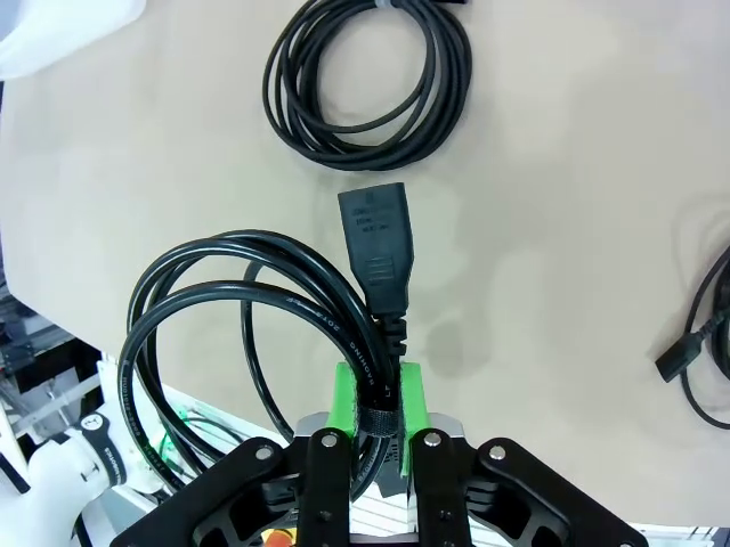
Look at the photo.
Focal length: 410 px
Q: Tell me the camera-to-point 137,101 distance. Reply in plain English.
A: The camera is 12.1 inches from point 137,101.
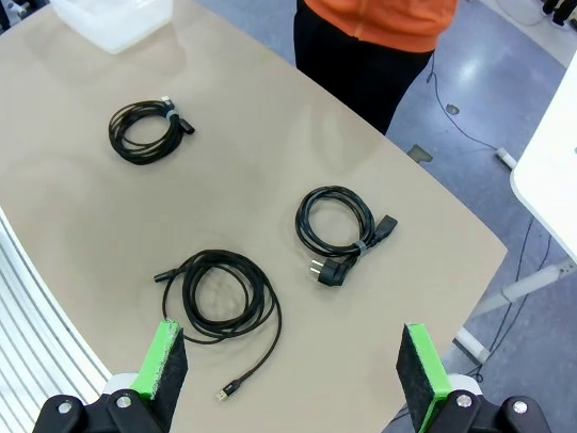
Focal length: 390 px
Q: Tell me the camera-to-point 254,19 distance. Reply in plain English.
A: The camera is 84.0 inches from point 254,19.
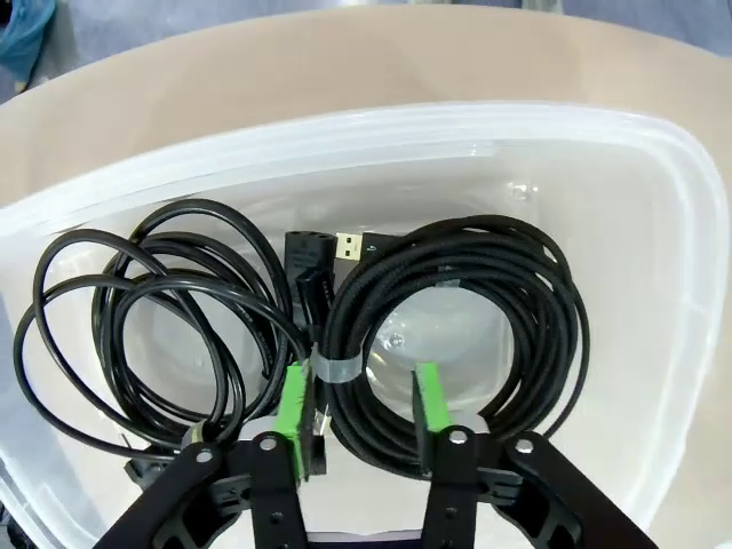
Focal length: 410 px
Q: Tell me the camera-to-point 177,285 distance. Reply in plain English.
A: The camera is 6.1 inches from point 177,285.
